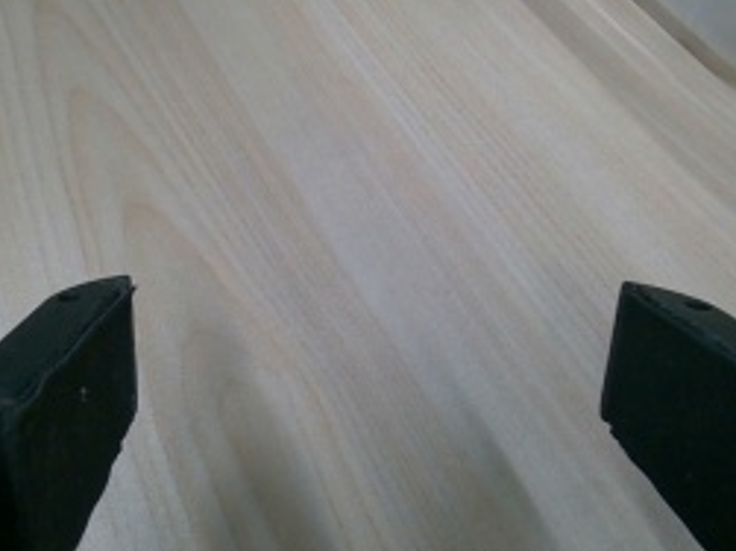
Question: Need depth of point (441, 405) from the camera. [cm] Leave out the unit.
Answer: 13.1

Question: How far does the camera sit from point (19, 549) in cm? Leave out the unit.
Answer: 6.0

Question: Could you work out the distance between point (576, 168) and point (142, 367) in cm? Leave out the unit.
Answer: 11.4

